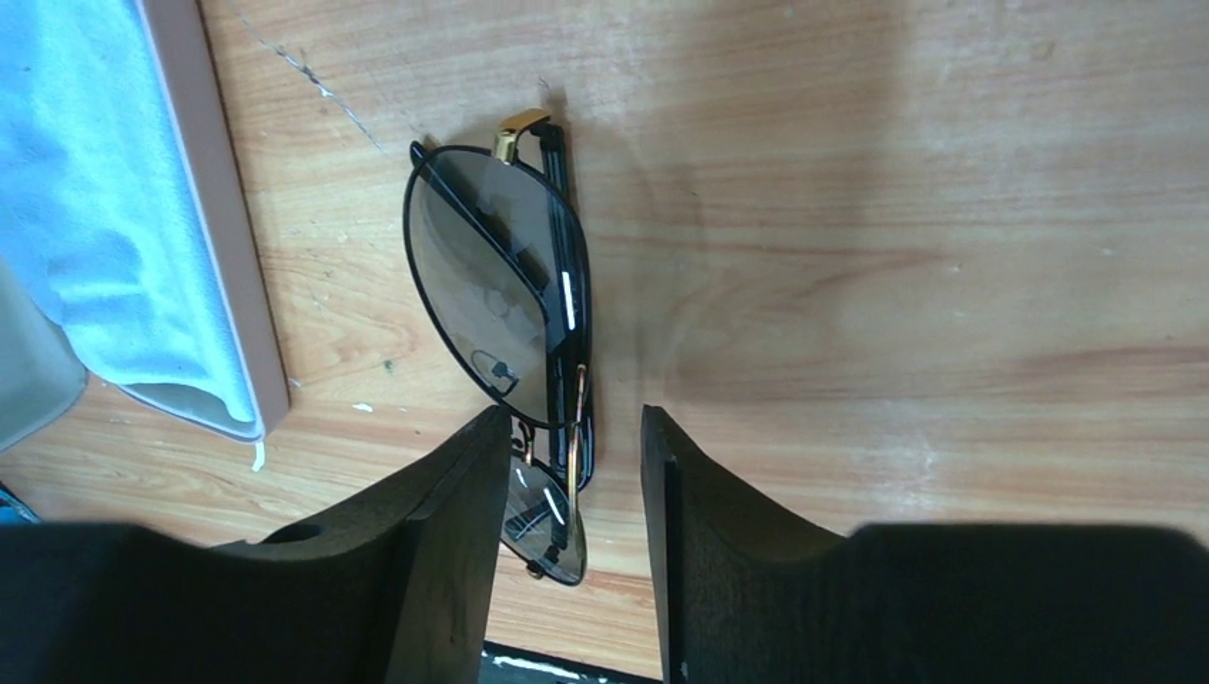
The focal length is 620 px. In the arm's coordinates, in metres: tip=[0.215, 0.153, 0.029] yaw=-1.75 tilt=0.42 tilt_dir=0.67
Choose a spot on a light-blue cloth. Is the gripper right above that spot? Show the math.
Light-blue cloth: at (103, 238)
Going straight down, the gripper lands at: (587, 395)
Gap right in the image ≈ -0.145 m
Gap up in the image ≈ 0.027 m
Image right, in the arm's axes = (cos(yaw), sin(yaw)) = (cos(-1.75), sin(-1.75)) = (-0.178, -0.984)
Image up, in the arm's axes = (-sin(yaw), cos(yaw)) = (0.984, -0.178)
Move = gap right × image right + gap up × image up = -0.145 × (-0.178, -0.984) + 0.027 × (0.984, -0.178) = (0.052, 0.138) m
Goal = tip + move = (0.215, 0.153) + (0.052, 0.138) = (0.267, 0.291) m
Distance to move = √(0.052² + 0.138²) = 0.147 m
Lined up (within 0.02 m)? 0.147 ≥ 0.02, so no
